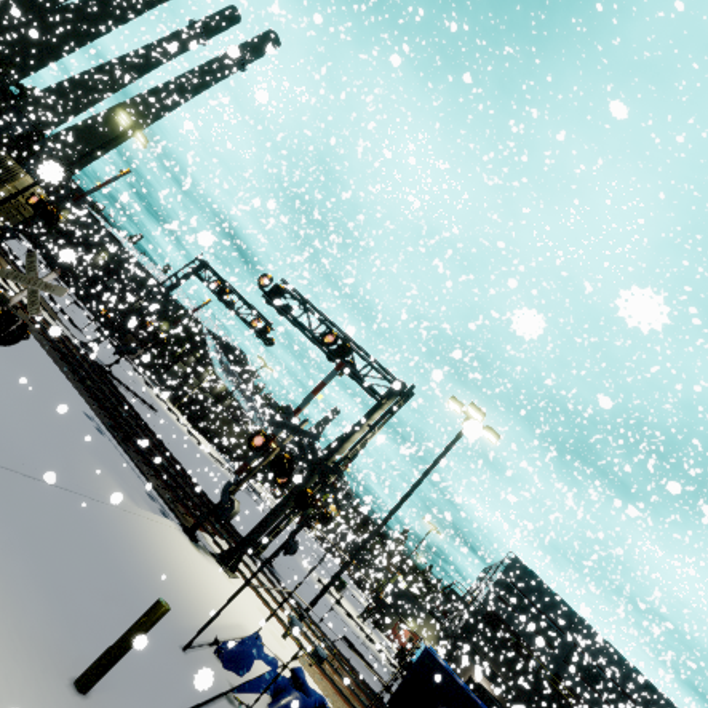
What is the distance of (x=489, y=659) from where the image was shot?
5287cm

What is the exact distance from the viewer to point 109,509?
13181 mm

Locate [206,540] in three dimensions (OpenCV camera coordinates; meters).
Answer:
(-5.02, 6.42, 19.69)

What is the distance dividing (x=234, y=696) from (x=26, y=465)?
603 centimetres

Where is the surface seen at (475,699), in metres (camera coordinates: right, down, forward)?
(3.74, 10.11, 16.25)

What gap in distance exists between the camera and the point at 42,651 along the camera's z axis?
6.92 metres

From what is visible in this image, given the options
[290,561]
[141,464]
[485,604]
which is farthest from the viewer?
[485,604]

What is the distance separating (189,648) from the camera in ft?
35.1

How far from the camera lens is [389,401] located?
2047 centimetres

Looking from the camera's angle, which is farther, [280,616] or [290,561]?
[290,561]

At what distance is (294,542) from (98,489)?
15132 mm

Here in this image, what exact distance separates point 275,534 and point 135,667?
36.4 feet

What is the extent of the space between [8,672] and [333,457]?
547 inches

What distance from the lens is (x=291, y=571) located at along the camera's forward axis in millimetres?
33902

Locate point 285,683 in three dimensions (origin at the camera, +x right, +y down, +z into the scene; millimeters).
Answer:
(-1605, 8198, 14343)

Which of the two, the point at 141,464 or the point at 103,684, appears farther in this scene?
the point at 141,464

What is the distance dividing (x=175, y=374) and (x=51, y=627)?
2358 inches

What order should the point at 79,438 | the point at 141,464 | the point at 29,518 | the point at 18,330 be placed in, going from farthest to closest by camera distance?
the point at 141,464 > the point at 79,438 > the point at 29,518 > the point at 18,330

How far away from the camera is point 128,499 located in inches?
650

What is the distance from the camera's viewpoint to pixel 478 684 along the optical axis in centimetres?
2863

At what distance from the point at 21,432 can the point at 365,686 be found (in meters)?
18.2

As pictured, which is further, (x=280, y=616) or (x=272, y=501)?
(x=272, y=501)

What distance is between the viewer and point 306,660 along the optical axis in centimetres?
1852
